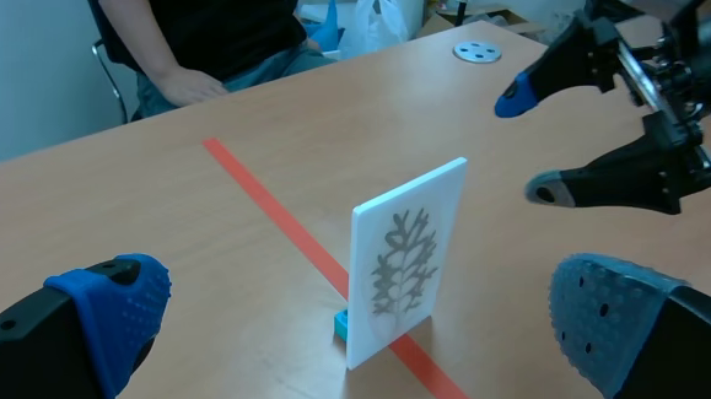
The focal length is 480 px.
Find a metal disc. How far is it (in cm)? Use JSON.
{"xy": [474, 52], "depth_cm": 78.7}
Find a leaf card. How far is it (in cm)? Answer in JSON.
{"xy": [400, 230], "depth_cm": 29.6}
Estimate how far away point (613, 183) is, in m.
0.282
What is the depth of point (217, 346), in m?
0.385
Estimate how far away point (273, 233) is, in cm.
47.8
